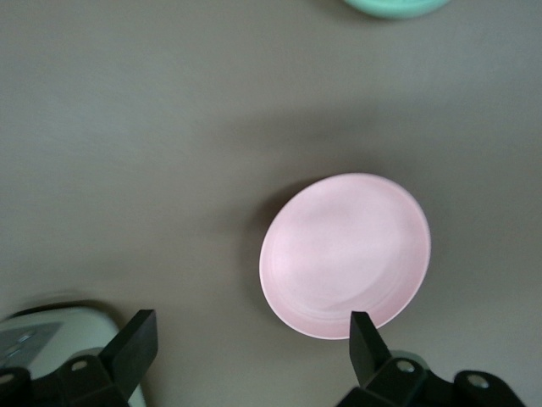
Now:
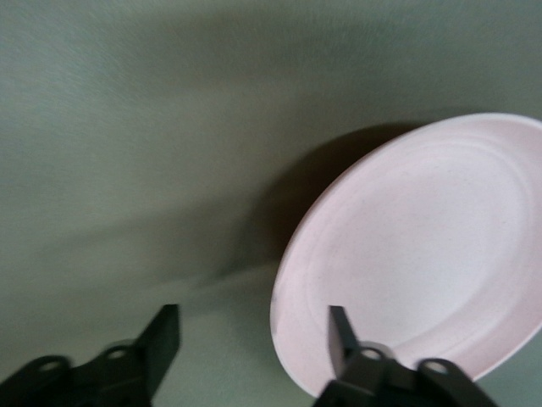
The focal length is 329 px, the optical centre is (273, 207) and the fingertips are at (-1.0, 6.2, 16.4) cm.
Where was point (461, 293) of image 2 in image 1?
[371, 274]
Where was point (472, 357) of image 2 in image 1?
[382, 312]
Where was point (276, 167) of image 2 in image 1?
[269, 192]
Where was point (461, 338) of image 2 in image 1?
[374, 302]
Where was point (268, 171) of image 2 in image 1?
[265, 193]
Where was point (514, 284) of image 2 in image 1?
[401, 271]
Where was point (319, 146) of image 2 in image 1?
[290, 183]
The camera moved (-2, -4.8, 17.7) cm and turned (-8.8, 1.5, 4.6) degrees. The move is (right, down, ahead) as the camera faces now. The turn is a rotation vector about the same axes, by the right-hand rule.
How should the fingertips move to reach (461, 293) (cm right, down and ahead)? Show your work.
Same point in image 1: (371, 274)
Lens distortion: small
Without the rotation = (371, 274) rotated by (8.8, -1.5, -4.6) degrees = (363, 215)
Shift in x = 363 - 461 = -98 px
Pixels from centre = 363 - 273 = 90 px
Depth = (focal length * move right - pixels from centre * move ahead) / shift = (329 * (-2) - 90 * 17.7) / (-98) = (-658 - 1593) / (-98) = -2251 / (-98) = 23.0 cm
Right of the camera ~ 13.3 cm
Down from the camera ~ 6.1 cm
Offset = (right, down, depth) - fingertips = (13.3, 6.1, 23.0) - (-1.0, 6.2, 16.4) = (14.3, -0.1, 6.6) cm
Would the fingertips close on that exact spot? no
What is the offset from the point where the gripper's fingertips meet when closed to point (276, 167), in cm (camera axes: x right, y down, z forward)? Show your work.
Same point in image 1: (269, 192)
Lens distortion: small, but the point shifts too little to triangulate reliably
Estimated depth ~ 16.6 cm
Right of the camera = (x - centre x) * depth / focal length = (276 - 273) * 16.6 / 329 = 0.2 cm
Down from the camera = (y - centre y) * depth / focal length = (167 - 207) * 16.6 / 329 = -2.0 cm
Offset = (right, down, depth) - fingertips = (0.2, -2.0, 16.6) - (-1.0, 6.2, 16.4) = (1.2, -8.2, 0.2) cm
Would the fingertips close on that exact spot? no
